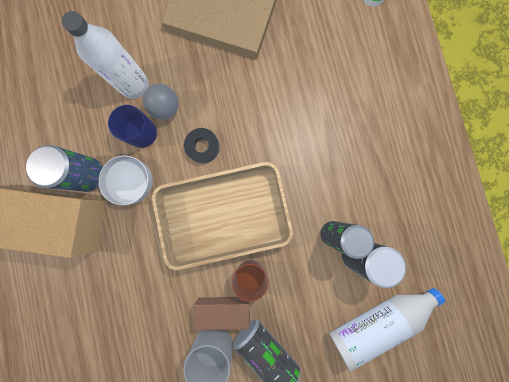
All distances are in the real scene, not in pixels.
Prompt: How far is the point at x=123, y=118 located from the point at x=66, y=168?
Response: 14.9 centimetres

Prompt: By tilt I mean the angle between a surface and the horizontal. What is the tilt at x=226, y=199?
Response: 0 degrees

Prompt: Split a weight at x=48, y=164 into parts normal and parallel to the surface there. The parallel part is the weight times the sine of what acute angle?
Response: 0 degrees

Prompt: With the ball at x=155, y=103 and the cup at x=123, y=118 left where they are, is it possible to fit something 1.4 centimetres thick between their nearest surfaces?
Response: no

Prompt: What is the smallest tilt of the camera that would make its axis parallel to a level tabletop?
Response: 86 degrees

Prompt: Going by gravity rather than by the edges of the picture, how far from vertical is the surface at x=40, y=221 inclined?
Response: 90 degrees

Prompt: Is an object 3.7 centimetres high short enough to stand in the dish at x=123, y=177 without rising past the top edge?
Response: no

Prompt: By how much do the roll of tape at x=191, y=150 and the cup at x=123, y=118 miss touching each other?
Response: 6.6 centimetres

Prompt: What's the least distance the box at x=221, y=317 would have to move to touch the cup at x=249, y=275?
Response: 1.0 centimetres

